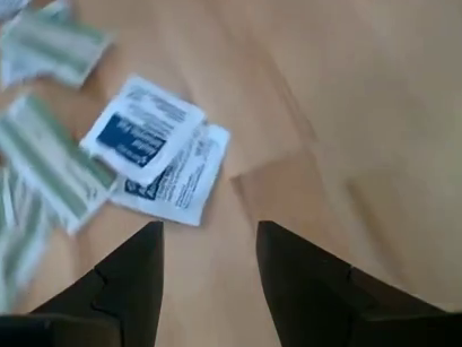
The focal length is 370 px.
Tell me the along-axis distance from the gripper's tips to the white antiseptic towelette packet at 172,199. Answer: Around 6 centimeters.
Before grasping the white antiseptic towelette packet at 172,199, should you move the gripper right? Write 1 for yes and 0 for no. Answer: 0
